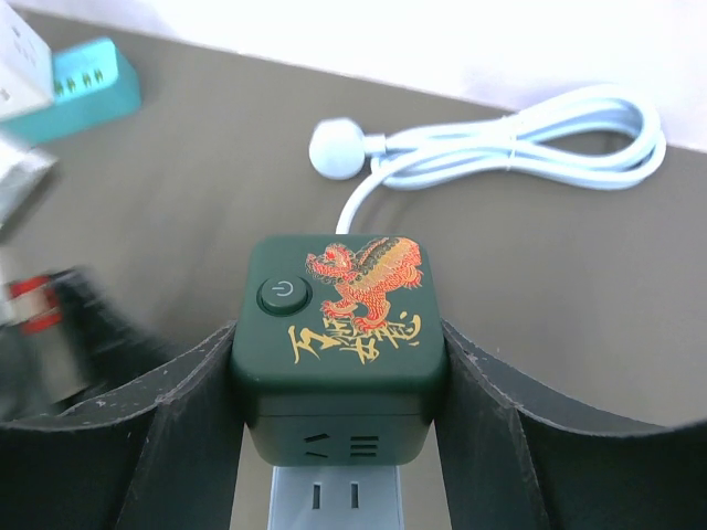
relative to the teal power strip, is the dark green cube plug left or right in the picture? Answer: right
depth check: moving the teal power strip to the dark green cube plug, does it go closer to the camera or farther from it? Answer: closer
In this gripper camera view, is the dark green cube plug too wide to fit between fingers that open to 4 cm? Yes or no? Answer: yes
